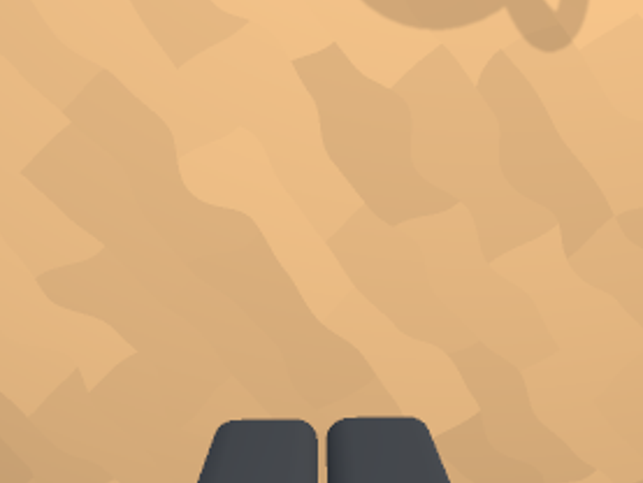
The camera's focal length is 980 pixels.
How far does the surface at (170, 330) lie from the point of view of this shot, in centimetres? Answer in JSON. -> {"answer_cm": 39.2}
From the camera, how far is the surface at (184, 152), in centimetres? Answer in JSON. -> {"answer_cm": 36.7}
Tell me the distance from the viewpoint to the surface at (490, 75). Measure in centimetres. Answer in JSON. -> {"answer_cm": 36.3}
